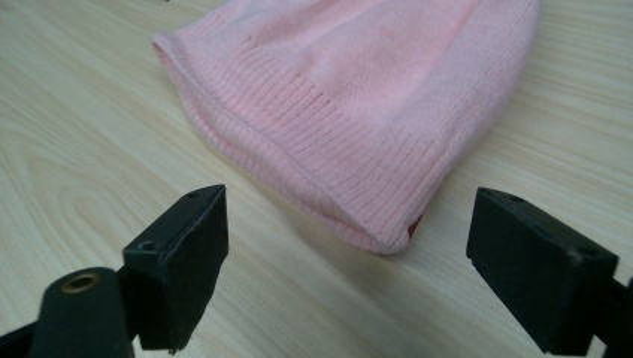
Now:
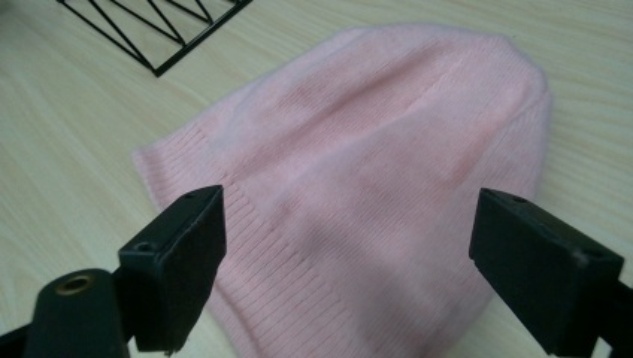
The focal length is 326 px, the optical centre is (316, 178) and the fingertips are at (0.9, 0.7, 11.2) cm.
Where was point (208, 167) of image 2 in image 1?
[232, 35]
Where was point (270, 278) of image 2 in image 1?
[298, 117]
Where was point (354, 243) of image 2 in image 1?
[375, 86]
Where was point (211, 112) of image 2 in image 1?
[228, 5]
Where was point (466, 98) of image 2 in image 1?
out of view
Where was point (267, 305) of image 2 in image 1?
[297, 137]
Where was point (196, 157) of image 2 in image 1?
[218, 33]
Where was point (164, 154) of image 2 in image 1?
[186, 37]
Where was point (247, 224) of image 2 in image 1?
[274, 72]
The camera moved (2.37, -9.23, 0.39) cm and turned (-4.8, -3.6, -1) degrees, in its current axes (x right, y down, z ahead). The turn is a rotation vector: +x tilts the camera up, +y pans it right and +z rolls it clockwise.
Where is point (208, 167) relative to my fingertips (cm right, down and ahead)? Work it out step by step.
Match in image 1: (232, 35)
Lens distortion: small
Without the rotation = (232, 35) rotated by (4.8, 3.6, 1) degrees = (253, 2)
Parallax in y = 2 − 167 = -165 px
Pixels from centre = 2 − 178 = -176 px
Depth = (focal length × move down − pixels from centre × move ahead) / parallax = (326 × (-9.23) − (-176) × 0.39) / (-165) = (-3008.98 − (-68.64)) / (-165) = -2940.34 / (-165) = 17.8 cm
Right of the camera = (x − centre x) × depth / focal length = (208 − 316) × 17.8 / 326 = -5.9 cm
Down from the camera = (y − centre y) × depth / focal length = (167 − 178) × 17.8 / 326 = -0.6 cm
Offset = (right, down, depth) − fingertips = (-5.9, -0.6, 17.8) − (0.9, 0.7, 11.2) = (-6.8, -1.3, 6.6) cm
Between the fingers? no
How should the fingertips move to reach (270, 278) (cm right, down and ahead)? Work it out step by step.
Match in image 1: (298, 117)
Lens distortion: small
Without the rotation = (298, 117) rotated by (4.8, 3.6, 1) degrees = (320, 88)
Parallax in y = 88 − 278 = -190 px
Pixels from centre = 88 − 178 = -90 px
Depth = (focal length × move down − pixels from centre × move ahead) / parallax = (326 × (-9.23) − (-90) × 0.39) / (-190) = (-3008.98 − (-35.1)) / (-190) = -2973.88 / (-190) = 15.7 cm
Right of the camera = (x − centre x) × depth / focal length = (270 − 316) × 15.7 / 326 = -2.2 cm
Down from the camera = (y − centre y) × depth / focal length = (278 − 178) × 15.7 / 326 = 4.8 cm
Offset = (right, down, depth) − fingertips = (-2.2, 4.8, 15.7) − (0.9, 0.7, 11.2) = (-3.1, 4.1, 4.5) cm
Between the fingers? no
